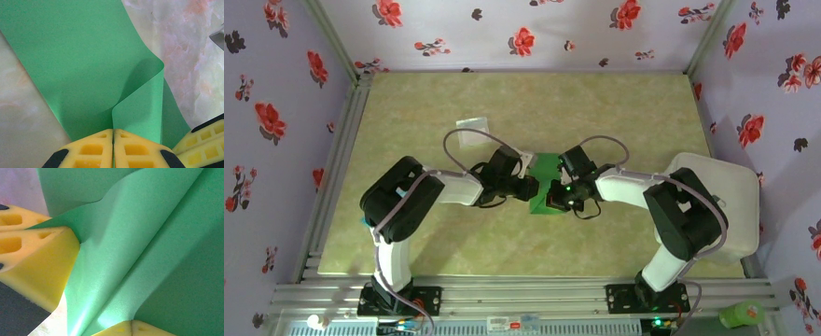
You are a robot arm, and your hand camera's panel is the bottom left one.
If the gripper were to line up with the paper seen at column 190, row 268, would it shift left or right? Right
